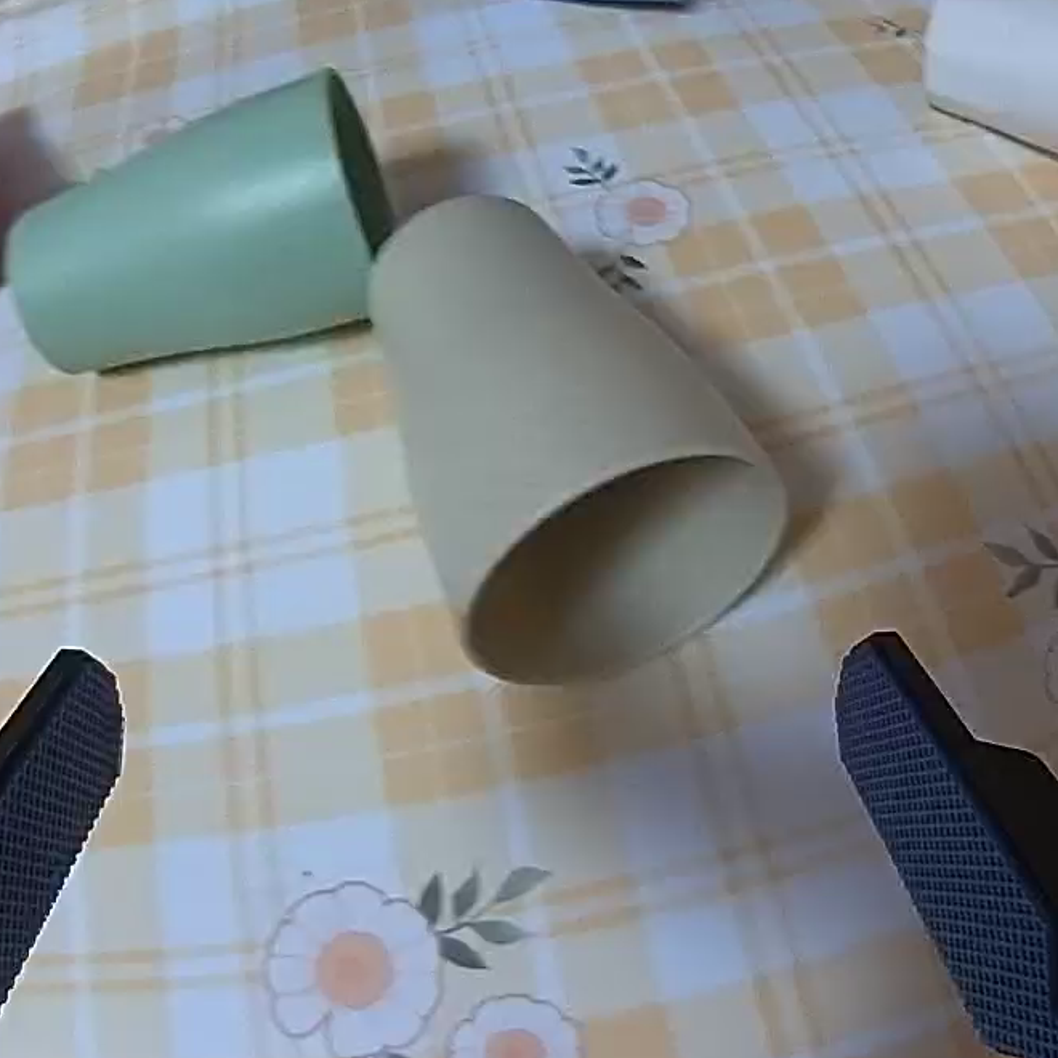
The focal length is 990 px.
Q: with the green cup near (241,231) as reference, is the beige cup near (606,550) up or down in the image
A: Down
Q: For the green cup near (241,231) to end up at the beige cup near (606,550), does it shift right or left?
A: Right
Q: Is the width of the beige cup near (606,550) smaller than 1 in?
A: No
